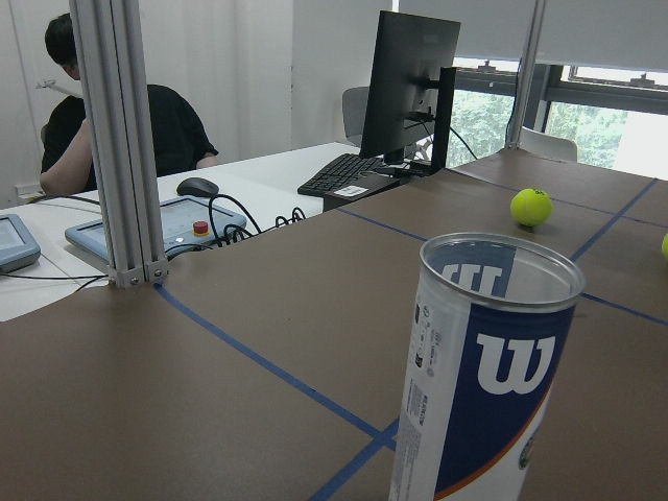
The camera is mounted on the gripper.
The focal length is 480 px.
### What is the distance between point <244, 360> and point <148, 162>, measured point to point? [m] No need to be exact.
0.27 m

### hey which is further back, point <326, 157> or point <244, 360>
Point <326, 157>

### which one is more distant point <404, 101> or point <132, 45>
Point <404, 101>

### What's the range from the camera to point <199, 403>? [m] No need to be exact.
0.43 m

### Point <12, 263> or point <148, 162>: which one is nearer the camera?
Point <148, 162>

